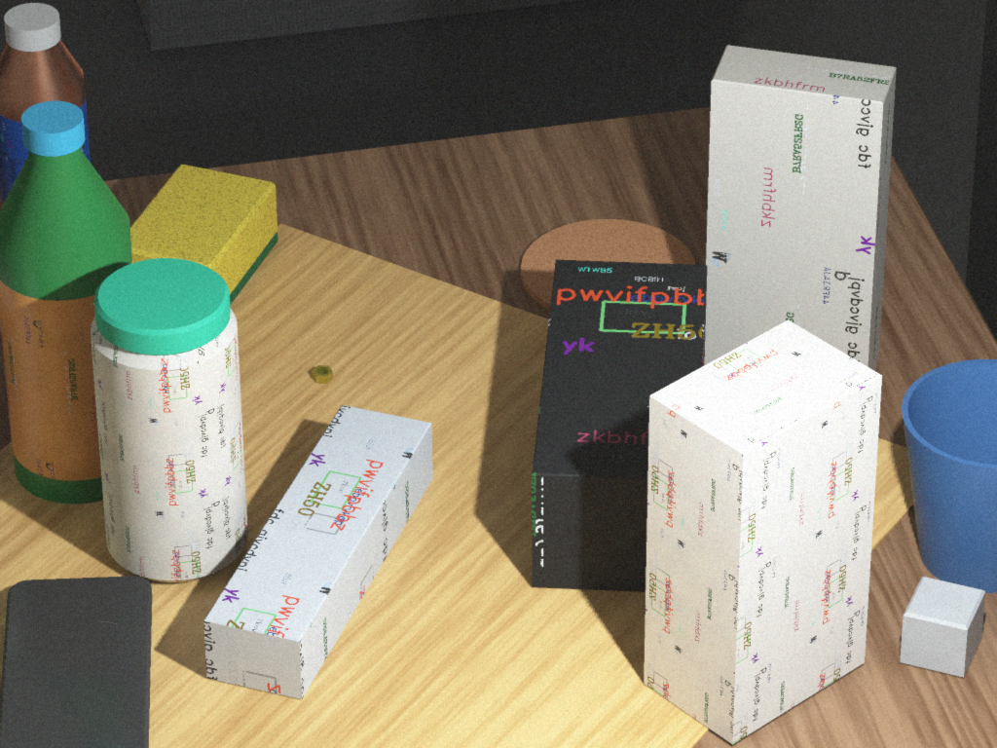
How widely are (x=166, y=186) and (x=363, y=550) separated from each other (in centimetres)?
33.2

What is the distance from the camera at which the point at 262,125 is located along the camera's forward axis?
11.704 feet

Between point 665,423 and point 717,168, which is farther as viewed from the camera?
point 717,168

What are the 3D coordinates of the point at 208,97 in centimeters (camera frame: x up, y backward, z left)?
(24.5, -360.5, 25.7)

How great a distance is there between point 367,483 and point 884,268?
37.3 cm

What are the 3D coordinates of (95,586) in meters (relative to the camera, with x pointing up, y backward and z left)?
(-0.105, -1.995, 0.198)

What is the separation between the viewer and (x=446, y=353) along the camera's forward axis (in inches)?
85.42

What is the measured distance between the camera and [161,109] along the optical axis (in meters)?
3.59

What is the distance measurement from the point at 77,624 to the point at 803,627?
1.161 ft

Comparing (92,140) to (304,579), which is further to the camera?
(92,140)

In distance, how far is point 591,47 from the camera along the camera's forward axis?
3673 millimetres

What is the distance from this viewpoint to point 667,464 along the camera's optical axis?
1.86 metres

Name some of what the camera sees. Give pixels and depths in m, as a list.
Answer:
- cube (942, 626): 1.936 m
- box (797, 199): 2.077 m

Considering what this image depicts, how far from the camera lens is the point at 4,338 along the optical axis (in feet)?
6.65

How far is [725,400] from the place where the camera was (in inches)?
72.46

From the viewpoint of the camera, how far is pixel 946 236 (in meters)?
3.42

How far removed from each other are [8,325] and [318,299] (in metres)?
0.24

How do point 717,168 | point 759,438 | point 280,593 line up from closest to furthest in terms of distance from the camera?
point 759,438 < point 280,593 < point 717,168
